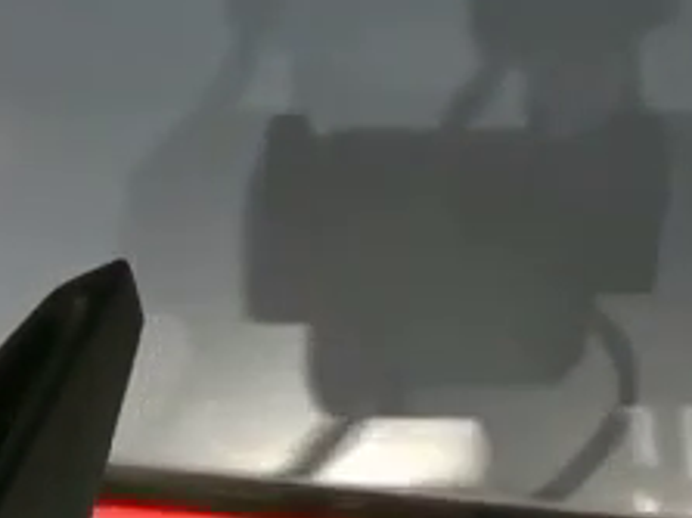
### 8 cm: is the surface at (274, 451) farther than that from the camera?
Yes

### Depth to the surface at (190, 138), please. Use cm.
21

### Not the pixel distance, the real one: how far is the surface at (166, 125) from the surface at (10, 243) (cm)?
4

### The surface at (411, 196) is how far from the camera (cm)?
21

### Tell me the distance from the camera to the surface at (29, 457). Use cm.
10

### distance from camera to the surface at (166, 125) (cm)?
21

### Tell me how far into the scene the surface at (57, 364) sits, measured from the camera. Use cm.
11

